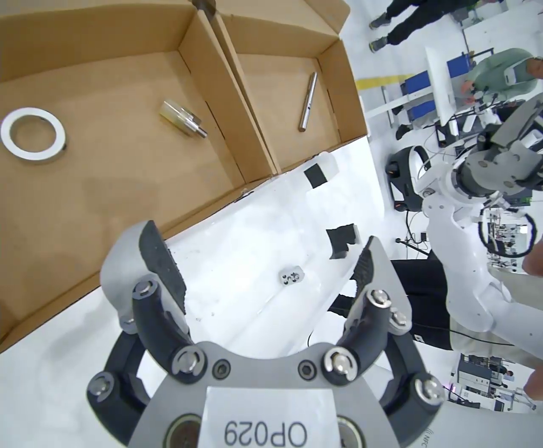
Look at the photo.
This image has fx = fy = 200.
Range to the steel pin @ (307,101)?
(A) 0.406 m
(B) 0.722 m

(A) 0.406 m

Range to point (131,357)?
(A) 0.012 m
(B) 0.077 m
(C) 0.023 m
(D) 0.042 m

(B) 0.077 m

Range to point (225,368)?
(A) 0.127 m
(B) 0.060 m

(B) 0.060 m

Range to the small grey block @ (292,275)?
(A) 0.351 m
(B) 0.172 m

(A) 0.351 m

